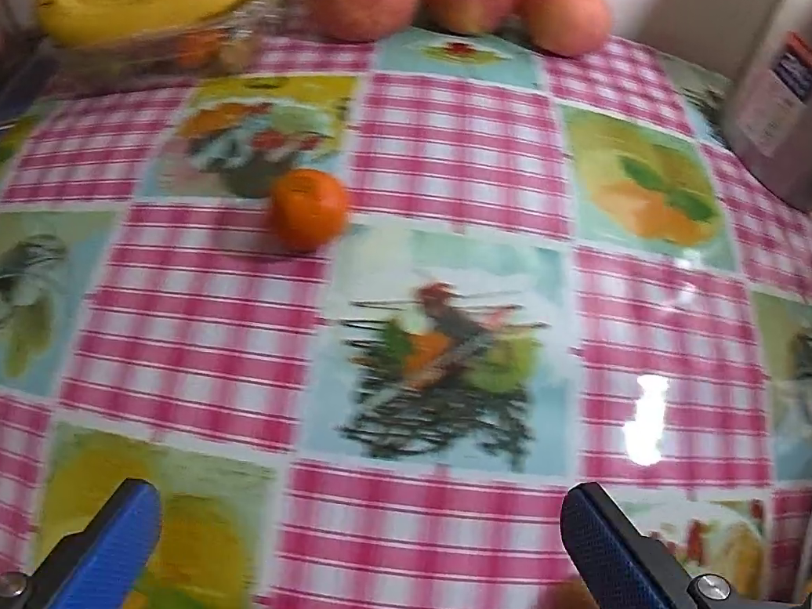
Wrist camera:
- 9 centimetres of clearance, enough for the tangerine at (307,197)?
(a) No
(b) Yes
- b
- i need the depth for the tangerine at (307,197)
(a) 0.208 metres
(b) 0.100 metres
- a
